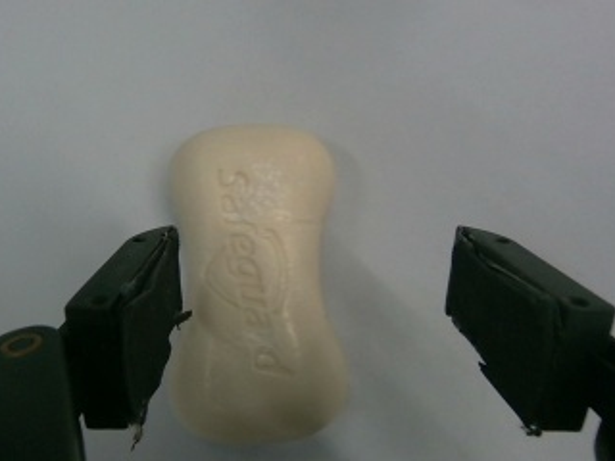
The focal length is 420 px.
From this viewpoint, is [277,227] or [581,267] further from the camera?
[581,267]

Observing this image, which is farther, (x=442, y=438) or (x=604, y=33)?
(x=604, y=33)

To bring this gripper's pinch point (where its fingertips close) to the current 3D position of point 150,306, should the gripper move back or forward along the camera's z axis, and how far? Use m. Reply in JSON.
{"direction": "back", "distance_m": 0.038}

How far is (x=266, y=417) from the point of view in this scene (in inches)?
4.26

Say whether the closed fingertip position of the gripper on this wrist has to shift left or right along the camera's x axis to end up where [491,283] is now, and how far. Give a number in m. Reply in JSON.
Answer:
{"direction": "right", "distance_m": 0.035}

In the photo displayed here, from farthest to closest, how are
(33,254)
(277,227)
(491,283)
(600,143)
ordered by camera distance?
(600,143) → (33,254) → (277,227) → (491,283)

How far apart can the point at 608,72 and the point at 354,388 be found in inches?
6.05

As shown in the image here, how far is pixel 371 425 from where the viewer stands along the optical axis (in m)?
0.141

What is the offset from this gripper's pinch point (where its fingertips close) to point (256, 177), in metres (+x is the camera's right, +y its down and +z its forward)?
(-0.016, -0.021, 0.005)

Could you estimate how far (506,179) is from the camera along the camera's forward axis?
0.157 metres

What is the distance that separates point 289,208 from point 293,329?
0.109 feet

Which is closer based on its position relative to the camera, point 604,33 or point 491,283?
point 491,283

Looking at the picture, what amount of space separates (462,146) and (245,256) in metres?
0.094

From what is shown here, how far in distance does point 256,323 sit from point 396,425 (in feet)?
0.220

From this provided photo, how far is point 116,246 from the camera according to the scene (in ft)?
0.463

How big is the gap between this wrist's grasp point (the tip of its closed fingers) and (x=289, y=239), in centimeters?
0.8

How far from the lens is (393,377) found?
14.3 centimetres

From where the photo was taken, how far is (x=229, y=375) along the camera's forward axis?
10.7 centimetres

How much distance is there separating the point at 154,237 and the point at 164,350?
2.4cm

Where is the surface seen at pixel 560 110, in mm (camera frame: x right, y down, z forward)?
(95, -45, 163)

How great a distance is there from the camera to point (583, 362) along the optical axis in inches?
2.73

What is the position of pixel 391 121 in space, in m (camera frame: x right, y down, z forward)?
(0.031, -0.040, 0.157)

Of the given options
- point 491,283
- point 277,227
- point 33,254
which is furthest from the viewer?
point 33,254

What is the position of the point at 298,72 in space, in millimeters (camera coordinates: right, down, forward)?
(-3, -60, 156)

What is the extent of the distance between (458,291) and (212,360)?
2.50 inches

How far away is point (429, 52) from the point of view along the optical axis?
0.162 m

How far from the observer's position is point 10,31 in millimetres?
149
